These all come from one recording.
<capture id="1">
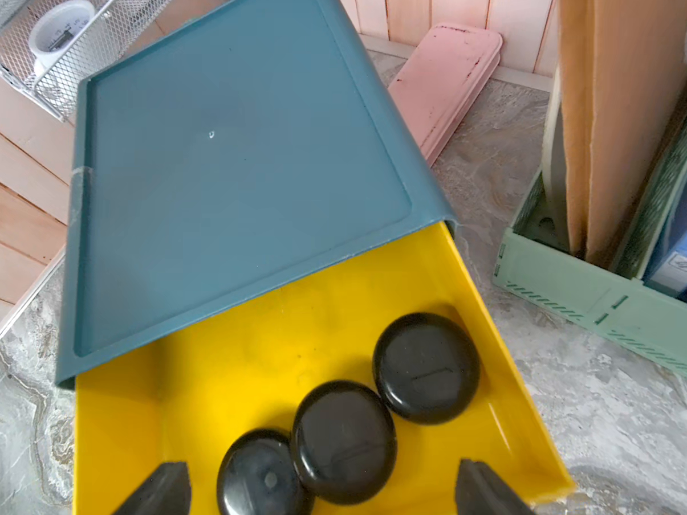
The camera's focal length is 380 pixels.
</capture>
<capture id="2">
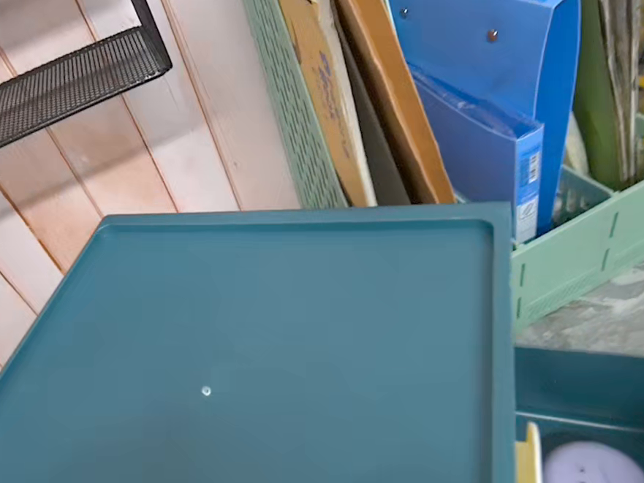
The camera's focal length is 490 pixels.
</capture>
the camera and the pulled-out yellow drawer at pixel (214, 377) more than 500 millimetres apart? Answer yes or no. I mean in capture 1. No
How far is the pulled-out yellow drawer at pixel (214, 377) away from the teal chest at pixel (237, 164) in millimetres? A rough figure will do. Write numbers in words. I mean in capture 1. One hundred eleven millimetres
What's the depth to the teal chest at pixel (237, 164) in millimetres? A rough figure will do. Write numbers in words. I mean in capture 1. One hundred ninety millimetres
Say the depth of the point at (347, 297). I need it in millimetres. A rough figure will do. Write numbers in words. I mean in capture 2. One hundred eighty-three millimetres
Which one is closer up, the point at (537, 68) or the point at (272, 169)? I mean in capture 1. The point at (272, 169)
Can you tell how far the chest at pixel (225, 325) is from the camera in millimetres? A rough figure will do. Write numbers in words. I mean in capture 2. One hundred eighty-seven millimetres
